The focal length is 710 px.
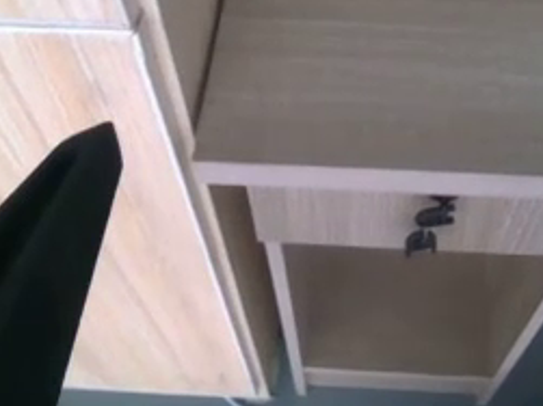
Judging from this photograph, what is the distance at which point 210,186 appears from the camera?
547 mm

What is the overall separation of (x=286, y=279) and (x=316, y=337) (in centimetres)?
32.8

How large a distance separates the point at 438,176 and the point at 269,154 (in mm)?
111

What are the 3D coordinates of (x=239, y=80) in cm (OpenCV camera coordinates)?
(-2.3, -8.6, 51.3)

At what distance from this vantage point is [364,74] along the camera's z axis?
50.9cm

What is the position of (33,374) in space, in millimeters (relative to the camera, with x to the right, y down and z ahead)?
(-31, 23, 99)

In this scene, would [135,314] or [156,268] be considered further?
[135,314]

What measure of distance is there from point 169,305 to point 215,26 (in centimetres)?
31.4

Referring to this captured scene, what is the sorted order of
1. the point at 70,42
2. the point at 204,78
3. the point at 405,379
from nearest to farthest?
1. the point at 70,42
2. the point at 204,78
3. the point at 405,379

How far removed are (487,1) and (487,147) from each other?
0.139 meters

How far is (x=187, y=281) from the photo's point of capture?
68.8cm

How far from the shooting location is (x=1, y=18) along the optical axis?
398 mm

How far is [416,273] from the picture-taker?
106.4 cm

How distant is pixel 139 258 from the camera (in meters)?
0.649

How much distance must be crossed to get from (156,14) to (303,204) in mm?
191

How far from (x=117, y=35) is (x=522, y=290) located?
23.01 inches

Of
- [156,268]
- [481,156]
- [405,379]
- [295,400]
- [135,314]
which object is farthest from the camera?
[295,400]

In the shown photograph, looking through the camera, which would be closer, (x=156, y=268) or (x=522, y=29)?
(x=522, y=29)

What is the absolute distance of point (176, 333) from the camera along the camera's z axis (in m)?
0.817

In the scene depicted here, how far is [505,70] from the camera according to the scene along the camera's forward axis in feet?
1.655

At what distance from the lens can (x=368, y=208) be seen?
52.9 centimetres

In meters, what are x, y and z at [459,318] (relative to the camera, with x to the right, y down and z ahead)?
(0.268, 0.166, 1.028)

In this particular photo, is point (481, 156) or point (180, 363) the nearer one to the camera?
point (481, 156)
